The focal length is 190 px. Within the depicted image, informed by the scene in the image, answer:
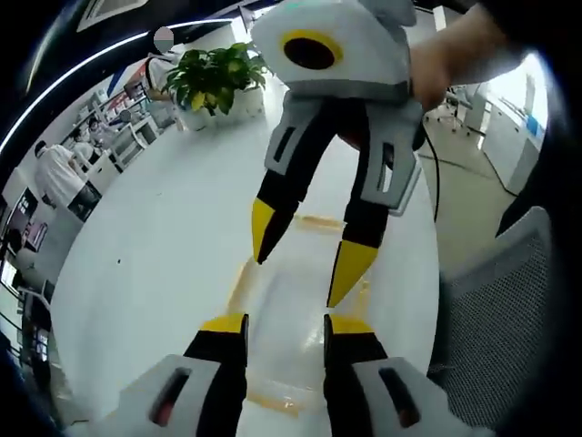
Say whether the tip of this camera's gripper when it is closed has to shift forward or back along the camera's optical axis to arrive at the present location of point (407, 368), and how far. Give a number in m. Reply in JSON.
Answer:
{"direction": "back", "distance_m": 0.079}

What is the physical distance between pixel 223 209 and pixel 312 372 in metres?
0.300

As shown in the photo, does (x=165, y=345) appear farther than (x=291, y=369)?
Yes

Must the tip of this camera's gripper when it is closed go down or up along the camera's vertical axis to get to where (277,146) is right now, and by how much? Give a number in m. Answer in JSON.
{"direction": "up", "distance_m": 0.106}

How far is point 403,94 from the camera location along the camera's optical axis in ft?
0.222

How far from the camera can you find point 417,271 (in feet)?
0.682

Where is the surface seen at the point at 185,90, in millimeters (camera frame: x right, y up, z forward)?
(-331, 431, 442)

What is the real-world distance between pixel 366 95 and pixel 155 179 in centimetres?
64.6

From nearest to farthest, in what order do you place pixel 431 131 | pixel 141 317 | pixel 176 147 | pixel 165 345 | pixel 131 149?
1. pixel 165 345
2. pixel 141 317
3. pixel 176 147
4. pixel 431 131
5. pixel 131 149

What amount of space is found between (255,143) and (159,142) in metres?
0.707

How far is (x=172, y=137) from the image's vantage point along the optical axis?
2.476ft

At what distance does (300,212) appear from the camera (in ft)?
1.000

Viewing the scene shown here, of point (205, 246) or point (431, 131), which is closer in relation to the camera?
point (205, 246)

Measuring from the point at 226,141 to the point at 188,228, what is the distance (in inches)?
12.96

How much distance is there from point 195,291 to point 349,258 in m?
0.240

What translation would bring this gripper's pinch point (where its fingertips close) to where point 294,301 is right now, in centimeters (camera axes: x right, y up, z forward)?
(0.9, -4.3, 9.7)

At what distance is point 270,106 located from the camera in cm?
66.6

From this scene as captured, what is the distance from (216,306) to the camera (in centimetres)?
23.3

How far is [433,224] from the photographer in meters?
0.242

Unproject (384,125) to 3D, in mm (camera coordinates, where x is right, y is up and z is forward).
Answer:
(52, 55, 86)

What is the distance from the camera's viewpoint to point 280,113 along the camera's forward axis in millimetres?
595

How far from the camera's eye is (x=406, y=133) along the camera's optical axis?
0.080 m

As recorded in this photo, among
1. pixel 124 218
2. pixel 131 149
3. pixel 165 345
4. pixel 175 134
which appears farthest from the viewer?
pixel 131 149

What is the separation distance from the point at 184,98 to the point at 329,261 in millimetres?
664

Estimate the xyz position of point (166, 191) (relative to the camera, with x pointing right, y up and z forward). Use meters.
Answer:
(-0.327, 0.089, 0.438)

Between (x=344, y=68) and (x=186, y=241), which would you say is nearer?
(x=344, y=68)

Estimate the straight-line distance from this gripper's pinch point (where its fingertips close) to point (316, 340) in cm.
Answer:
10.8
